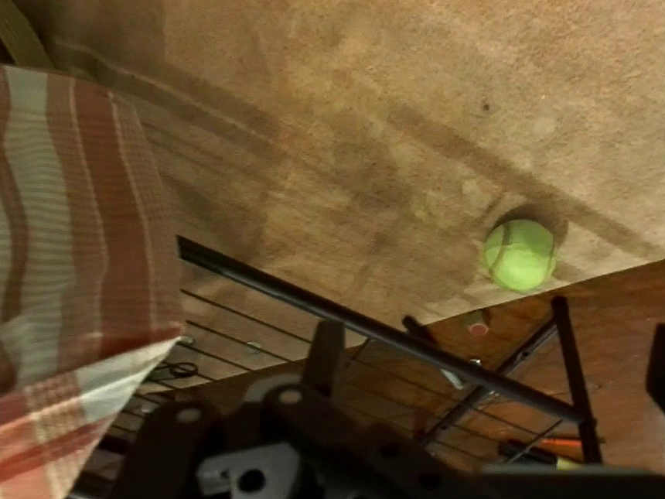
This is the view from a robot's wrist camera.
**I'd like the distance from the camera to the tan cloth near column 364, row 124. Use a full sentence.**
From where the picture was taken, the tan cloth near column 364, row 124 is about 46.6 centimetres away.

**How broad is the tennis ball near column 519, row 246? Use a full sentence.**
The real-world width of the tennis ball near column 519, row 246 is close to 6.0 centimetres.

**What's the distance to the tennis ball near column 519, row 246 from the camera position? Use a full sentence.**
From the viewpoint of this photo, the tennis ball near column 519, row 246 is 47.7 centimetres away.

